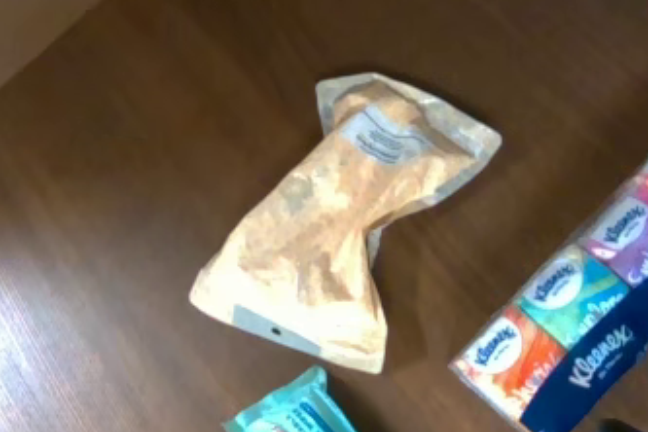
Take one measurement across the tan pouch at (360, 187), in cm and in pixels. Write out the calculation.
Real size: about 21.5 cm
Edges: (278, 342), (413, 88)
Size in pixels = sqrt((413 - 278)^2 + (342 - 88)^2) = 288 px
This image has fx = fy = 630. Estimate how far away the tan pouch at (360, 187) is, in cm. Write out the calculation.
Distance = focal length * real size / size in pixels = 630 * 21.5 / 288 = 47.0 cm
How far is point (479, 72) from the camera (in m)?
0.479
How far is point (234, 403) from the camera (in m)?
0.460
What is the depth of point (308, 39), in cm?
51.7
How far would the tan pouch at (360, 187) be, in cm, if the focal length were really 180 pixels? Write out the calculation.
Distance = focal length * real size / size in pixels = 180 * 21.5 / 288 = 13.4 cm
